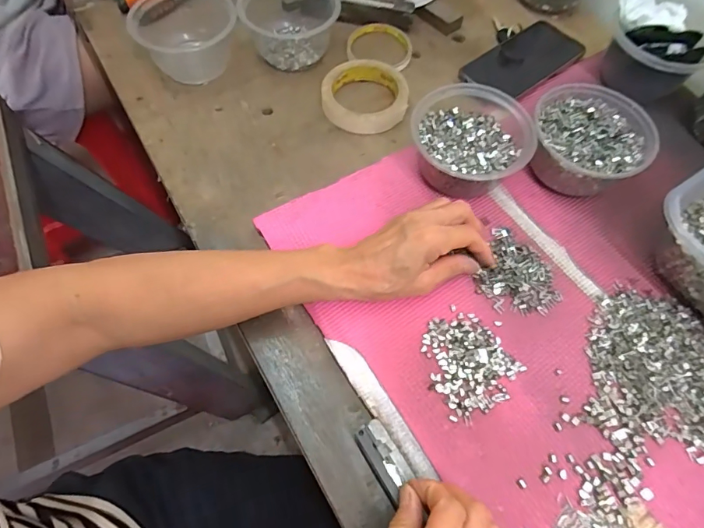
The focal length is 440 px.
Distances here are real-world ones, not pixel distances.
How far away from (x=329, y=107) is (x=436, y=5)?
0.237 meters

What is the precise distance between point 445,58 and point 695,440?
0.476m

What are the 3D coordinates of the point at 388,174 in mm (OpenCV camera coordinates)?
(38, -94, 460)

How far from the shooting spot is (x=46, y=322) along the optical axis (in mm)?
293

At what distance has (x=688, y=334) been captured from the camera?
37.7cm

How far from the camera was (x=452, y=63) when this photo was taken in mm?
544

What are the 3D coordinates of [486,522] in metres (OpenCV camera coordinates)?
(0.082, 0.157, 0.268)

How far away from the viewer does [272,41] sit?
0.534 m

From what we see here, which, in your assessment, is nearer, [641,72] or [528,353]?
[528,353]

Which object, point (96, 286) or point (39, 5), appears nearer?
point (96, 286)

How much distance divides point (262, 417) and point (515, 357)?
2.562 feet

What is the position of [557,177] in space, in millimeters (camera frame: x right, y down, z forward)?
(200, -84, 428)

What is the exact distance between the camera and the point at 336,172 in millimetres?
464

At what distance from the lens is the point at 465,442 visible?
0.343 m

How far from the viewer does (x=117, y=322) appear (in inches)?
12.96

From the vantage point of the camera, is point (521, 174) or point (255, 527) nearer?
point (521, 174)

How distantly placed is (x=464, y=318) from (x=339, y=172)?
7.81 inches

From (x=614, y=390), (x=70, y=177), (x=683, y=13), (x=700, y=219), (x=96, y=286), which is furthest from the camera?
(x=70, y=177)

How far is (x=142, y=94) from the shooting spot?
0.512 metres

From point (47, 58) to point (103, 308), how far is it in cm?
64.3

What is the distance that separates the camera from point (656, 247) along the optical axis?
41.8 centimetres

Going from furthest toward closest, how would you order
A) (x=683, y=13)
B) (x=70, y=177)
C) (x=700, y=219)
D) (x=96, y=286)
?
(x=70, y=177) → (x=683, y=13) → (x=700, y=219) → (x=96, y=286)

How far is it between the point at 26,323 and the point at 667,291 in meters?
0.514
